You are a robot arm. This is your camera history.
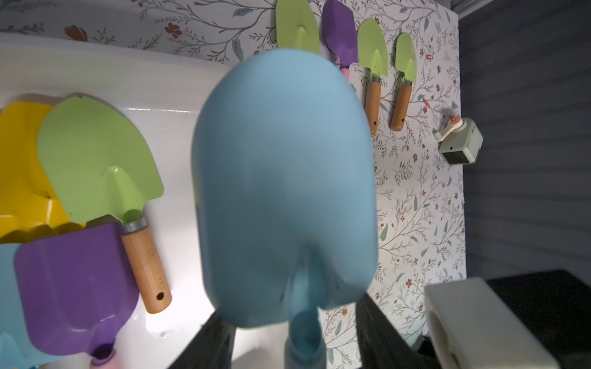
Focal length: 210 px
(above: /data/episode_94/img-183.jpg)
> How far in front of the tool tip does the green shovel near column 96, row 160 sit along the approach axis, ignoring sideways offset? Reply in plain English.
The along-axis distance from the fingertips to the green shovel near column 96, row 160 works out to 97 mm.
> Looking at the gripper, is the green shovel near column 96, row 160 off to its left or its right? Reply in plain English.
To line up with the green shovel near column 96, row 160, the gripper must shift left.
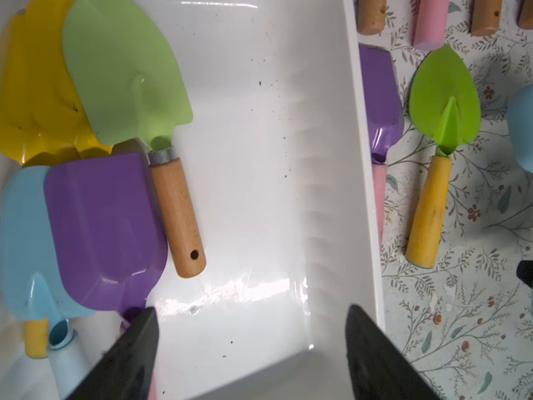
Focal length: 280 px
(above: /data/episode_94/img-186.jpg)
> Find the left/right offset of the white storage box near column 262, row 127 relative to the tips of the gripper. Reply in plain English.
For the fingers to line up with the white storage box near column 262, row 127, the hand should shift 10 mm to the right.
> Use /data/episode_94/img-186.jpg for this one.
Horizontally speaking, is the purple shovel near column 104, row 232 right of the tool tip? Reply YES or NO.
NO
